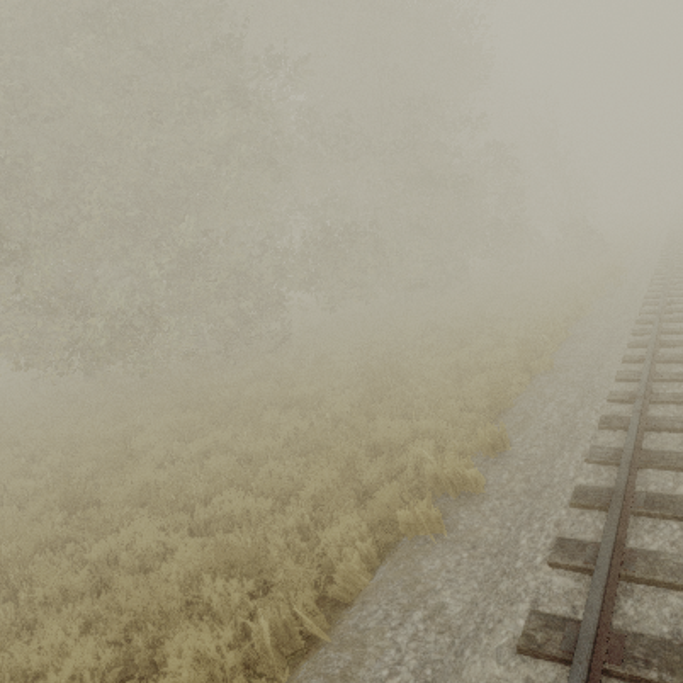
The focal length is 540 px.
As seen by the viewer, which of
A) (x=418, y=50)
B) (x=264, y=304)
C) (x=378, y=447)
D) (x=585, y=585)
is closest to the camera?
(x=585, y=585)

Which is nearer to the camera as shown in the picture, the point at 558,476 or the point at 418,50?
the point at 558,476

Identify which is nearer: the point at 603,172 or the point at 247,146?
the point at 247,146

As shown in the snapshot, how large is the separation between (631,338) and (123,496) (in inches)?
386

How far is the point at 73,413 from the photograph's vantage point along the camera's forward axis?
14219 millimetres

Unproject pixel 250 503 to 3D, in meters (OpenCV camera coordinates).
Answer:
(-1.15, 2.01, 7.36)

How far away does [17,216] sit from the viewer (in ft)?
42.7

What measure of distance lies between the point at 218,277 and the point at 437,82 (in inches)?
644

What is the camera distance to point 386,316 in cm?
2127

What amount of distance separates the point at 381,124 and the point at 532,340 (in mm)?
10213

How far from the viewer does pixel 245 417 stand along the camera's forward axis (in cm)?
1130

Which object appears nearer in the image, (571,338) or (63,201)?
(571,338)

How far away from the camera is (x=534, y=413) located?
8.65 m

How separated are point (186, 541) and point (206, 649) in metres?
2.39

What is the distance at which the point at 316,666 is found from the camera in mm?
4690

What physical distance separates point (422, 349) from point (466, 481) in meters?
7.36

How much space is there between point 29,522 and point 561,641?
743 cm

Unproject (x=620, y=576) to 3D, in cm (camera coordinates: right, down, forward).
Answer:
(225, 185, 460)

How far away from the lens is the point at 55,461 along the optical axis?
10.7 meters

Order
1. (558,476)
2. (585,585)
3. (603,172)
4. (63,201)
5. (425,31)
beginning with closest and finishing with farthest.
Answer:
(585,585)
(558,476)
(63,201)
(425,31)
(603,172)

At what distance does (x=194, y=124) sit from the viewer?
13920 millimetres

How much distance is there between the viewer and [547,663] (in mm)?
4010

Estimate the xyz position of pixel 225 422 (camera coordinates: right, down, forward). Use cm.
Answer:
(-239, 159, 1173)
